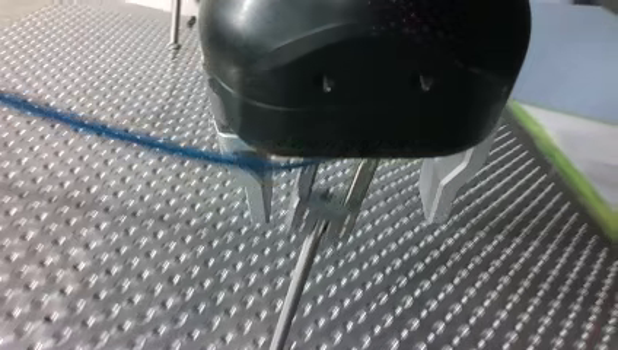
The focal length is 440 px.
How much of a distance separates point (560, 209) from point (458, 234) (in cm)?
18.0

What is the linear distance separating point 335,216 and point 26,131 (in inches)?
12.88

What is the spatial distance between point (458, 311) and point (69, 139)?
1.176 feet

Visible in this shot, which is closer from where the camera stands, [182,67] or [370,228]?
[370,228]

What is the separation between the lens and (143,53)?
586mm

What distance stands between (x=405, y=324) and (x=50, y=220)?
261 millimetres

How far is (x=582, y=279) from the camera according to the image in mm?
418

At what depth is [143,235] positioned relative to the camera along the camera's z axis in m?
0.323

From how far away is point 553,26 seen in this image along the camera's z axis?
2.933 feet

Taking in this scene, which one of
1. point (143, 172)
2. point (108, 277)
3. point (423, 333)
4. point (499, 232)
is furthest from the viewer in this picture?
point (499, 232)

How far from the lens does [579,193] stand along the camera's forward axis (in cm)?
57.3

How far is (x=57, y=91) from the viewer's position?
455 millimetres

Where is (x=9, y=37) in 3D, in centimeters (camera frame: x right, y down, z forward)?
(-36.3, -17.6, 52.9)

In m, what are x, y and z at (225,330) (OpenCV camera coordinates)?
(-0.054, 0.091, 0.276)

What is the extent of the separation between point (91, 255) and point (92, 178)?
0.285 feet

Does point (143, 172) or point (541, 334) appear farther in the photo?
point (143, 172)

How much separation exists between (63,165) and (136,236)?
103 mm

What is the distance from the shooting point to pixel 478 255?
40.4 cm

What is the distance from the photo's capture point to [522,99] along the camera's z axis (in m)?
0.922

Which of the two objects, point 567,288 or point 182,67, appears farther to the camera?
point 182,67

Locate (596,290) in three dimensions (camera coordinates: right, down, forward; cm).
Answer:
(26.1, 9.8, 40.8)

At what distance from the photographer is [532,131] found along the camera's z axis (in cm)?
71.7

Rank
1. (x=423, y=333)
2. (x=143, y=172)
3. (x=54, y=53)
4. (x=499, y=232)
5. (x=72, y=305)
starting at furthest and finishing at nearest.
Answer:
(x=54, y=53), (x=499, y=232), (x=143, y=172), (x=423, y=333), (x=72, y=305)
